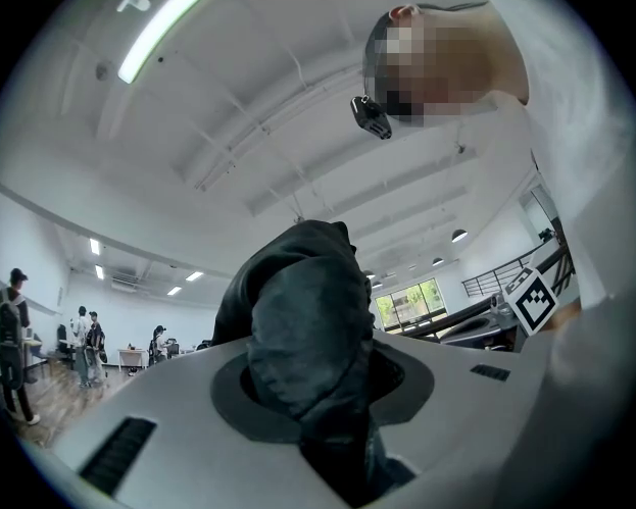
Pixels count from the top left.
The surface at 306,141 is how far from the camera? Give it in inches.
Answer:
roughly 78.3 in
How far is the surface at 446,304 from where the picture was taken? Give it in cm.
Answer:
roughly 605.9 cm
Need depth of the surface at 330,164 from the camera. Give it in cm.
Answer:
roughly 240.6 cm
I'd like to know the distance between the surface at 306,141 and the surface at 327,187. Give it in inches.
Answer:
roughly 46.7 in
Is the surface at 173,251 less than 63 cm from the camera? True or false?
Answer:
false
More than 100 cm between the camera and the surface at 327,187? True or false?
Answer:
true
